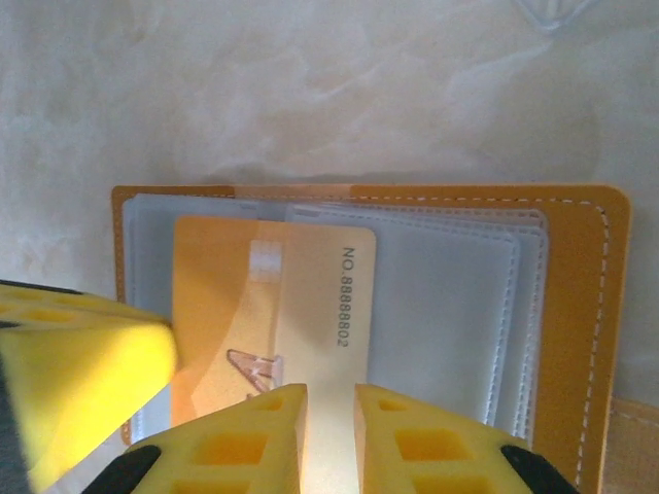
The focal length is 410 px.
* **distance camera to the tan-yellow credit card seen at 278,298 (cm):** 11
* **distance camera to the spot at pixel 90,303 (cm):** 12
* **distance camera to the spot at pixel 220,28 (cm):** 13
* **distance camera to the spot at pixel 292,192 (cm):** 11
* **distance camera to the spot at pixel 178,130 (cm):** 14
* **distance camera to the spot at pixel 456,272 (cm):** 9
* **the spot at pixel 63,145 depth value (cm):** 19
